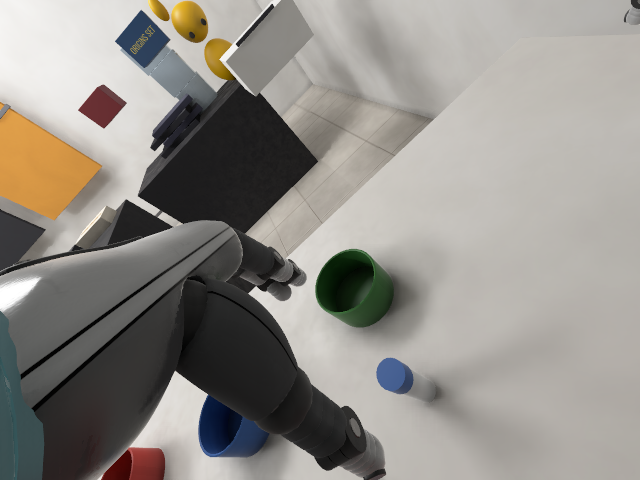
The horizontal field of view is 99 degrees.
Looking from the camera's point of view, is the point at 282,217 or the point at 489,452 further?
the point at 282,217

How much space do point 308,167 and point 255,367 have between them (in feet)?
7.099

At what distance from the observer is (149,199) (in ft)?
6.084

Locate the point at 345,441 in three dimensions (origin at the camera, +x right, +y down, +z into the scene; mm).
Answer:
(10, 75, 103)

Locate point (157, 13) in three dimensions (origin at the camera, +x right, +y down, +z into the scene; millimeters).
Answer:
(-921, -1283, 1554)

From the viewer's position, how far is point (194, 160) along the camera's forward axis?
182.7 centimetres

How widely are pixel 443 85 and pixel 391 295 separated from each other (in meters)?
1.356

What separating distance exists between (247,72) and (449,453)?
1431mm

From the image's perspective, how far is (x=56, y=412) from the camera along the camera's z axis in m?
0.043

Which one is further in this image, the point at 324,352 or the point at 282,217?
the point at 282,217

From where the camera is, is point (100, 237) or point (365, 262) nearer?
point (365, 262)

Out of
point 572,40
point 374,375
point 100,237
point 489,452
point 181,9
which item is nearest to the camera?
point 489,452

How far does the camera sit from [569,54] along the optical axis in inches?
15.02

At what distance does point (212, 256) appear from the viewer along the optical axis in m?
0.100

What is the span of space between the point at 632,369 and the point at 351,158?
1831 mm

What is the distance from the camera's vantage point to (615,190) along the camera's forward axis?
0.268m

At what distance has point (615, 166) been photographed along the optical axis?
0.278 meters

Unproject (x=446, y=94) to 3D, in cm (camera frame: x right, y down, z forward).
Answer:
(62.0, -71.3, 134.5)

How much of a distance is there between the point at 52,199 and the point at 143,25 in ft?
7.337

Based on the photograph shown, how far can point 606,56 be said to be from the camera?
34.7 centimetres

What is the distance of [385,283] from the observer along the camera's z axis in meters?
0.337

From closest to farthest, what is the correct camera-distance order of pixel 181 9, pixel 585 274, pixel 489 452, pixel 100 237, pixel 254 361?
pixel 254 361 < pixel 489 452 < pixel 585 274 < pixel 100 237 < pixel 181 9

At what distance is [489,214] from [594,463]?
0.765 ft
